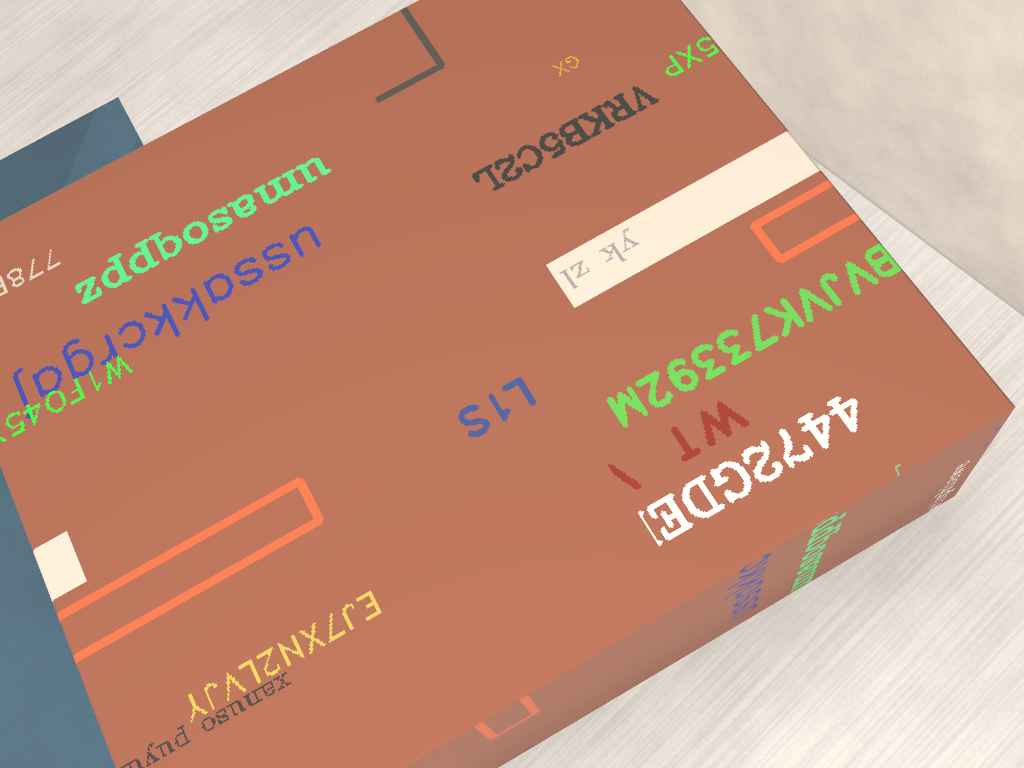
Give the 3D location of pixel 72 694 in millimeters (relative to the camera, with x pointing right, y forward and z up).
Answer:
(-116, 317, -82)

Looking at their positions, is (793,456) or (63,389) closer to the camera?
(793,456)

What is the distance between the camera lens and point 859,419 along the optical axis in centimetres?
25.3

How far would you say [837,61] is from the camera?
524mm

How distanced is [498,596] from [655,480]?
0.041 m

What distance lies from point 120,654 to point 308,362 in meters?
0.075

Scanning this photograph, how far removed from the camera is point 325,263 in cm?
28.5

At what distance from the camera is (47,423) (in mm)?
278

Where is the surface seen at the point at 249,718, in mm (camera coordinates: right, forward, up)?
(-54, 245, -68)

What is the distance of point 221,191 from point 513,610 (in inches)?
5.07

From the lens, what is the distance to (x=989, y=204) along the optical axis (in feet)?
1.677

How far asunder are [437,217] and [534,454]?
0.213 ft

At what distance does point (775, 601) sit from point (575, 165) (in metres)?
0.119

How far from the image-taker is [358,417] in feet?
0.880

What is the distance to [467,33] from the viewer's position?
0.306 m

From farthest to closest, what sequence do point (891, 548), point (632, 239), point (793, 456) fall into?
point (891, 548) → point (632, 239) → point (793, 456)

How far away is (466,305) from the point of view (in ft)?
0.904

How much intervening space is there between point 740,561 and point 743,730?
68 mm

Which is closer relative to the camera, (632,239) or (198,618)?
(198,618)

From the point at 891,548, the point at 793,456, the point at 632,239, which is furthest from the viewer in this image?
the point at 891,548

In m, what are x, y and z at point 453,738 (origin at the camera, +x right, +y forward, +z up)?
(-0.012, 0.239, -0.070)

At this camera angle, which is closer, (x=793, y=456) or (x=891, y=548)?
(x=793, y=456)

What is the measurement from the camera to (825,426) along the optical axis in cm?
25.3
